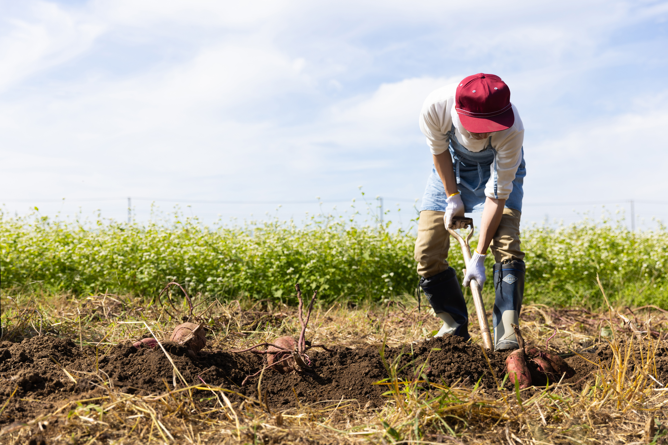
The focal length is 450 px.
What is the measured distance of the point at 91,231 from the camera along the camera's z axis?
6227mm

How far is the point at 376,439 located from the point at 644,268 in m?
5.46

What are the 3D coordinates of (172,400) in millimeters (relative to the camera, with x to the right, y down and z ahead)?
(-610, 674, 1718)

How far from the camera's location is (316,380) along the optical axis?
2104 millimetres

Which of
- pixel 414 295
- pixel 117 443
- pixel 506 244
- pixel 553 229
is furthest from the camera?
pixel 553 229

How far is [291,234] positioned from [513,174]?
3246 millimetres

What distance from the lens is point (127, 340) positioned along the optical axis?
270cm

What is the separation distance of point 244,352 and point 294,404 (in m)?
0.60

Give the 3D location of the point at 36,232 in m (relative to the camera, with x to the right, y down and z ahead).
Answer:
(-4.03, 0.14, 6.16)

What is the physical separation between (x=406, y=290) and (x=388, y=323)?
4.28ft

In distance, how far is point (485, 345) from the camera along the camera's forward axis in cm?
249

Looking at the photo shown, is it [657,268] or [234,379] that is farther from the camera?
[657,268]

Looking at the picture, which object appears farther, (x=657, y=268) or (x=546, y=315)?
(x=657, y=268)

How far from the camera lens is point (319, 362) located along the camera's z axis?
2.28 m

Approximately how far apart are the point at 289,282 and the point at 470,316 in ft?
5.83

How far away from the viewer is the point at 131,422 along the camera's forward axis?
5.23 feet

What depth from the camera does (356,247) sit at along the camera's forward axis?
16.5ft

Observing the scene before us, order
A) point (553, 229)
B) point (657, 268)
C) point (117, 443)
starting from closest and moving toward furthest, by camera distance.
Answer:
point (117, 443) < point (657, 268) < point (553, 229)

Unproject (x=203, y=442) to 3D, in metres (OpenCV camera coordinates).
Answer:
(-0.44, 0.74, 1.53)

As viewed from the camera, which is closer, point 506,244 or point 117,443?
point 117,443

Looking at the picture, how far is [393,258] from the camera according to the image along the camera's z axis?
497 centimetres

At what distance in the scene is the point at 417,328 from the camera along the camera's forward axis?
3.54 meters

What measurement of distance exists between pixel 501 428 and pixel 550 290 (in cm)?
414
